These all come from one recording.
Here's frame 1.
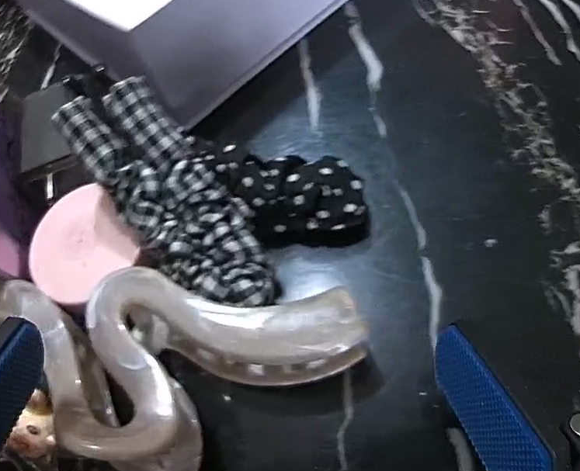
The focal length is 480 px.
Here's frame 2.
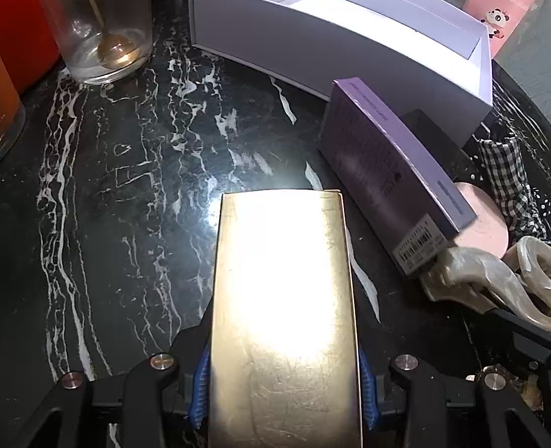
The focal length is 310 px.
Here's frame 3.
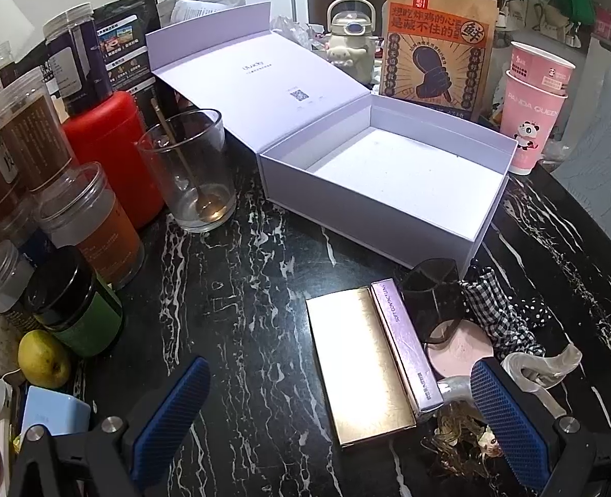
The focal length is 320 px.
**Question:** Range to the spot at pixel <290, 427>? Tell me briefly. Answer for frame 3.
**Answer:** About 18.5 cm from the camera.

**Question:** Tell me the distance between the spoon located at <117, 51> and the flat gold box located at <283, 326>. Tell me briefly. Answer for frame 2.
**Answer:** Just about 20.8 cm.

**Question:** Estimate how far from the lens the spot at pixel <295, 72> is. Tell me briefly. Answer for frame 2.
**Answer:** The camera is 19.4 cm from the spot at pixel <295, 72>.

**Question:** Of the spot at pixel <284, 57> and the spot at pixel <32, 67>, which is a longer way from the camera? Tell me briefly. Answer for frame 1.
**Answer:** My answer is the spot at pixel <32, 67>.

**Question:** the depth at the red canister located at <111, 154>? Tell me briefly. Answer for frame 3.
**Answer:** Somewhere near 26.7 cm.

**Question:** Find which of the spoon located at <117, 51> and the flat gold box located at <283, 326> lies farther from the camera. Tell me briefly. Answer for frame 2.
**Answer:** the spoon

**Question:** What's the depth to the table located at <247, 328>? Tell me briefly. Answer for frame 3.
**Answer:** Around 24.1 cm.

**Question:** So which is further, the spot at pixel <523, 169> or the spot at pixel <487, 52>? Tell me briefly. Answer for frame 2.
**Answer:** My answer is the spot at pixel <487, 52>.

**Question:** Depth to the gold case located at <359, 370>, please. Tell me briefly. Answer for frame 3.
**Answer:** 16.9 cm from the camera.

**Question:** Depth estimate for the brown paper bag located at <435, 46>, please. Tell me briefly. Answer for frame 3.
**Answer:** Looks like 33.9 cm.

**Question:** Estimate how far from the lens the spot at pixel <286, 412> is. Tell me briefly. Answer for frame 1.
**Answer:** Approximately 14.2 cm.

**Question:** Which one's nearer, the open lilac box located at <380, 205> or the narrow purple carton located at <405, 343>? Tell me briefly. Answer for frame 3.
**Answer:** The closer one is the narrow purple carton.

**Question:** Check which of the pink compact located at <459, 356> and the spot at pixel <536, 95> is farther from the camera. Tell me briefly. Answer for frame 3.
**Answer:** The spot at pixel <536, 95>, I'd say.

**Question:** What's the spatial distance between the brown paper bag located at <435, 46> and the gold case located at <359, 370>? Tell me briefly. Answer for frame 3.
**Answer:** roughly 41.2 cm

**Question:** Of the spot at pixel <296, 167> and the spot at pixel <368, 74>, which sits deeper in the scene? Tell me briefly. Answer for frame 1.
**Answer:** The spot at pixel <368, 74> is the more distant one.

